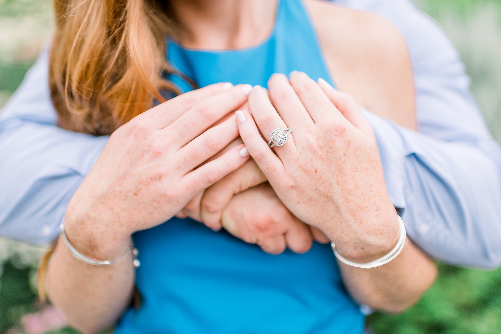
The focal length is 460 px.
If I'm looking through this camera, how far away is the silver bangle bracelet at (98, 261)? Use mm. It's roughly 349 mm from the lens.
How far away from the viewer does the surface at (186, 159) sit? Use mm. The depth is 320 mm.
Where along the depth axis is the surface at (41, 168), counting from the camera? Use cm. I'd say 37.6 cm.
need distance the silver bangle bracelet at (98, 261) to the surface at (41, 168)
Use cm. I'd say 9.3 cm.
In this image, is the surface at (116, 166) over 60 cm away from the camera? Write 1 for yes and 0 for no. 0
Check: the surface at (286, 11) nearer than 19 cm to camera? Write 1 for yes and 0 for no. 0
